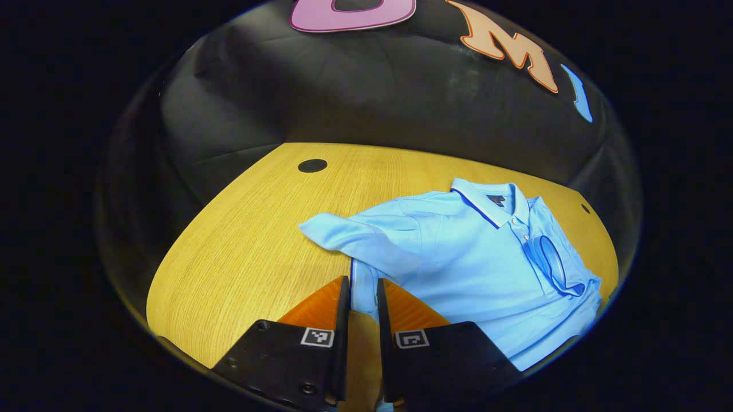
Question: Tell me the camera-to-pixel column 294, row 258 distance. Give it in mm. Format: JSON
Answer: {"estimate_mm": 153}

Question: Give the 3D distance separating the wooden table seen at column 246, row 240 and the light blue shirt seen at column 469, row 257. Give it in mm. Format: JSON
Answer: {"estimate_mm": 235}

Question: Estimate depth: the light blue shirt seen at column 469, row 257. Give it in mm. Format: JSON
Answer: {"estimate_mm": 163}

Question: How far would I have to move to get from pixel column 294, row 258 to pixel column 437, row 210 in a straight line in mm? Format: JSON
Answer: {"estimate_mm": 176}

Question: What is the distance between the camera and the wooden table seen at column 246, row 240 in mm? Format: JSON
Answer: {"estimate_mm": 162}

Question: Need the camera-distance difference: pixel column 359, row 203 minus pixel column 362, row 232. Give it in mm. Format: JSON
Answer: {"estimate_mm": 63}

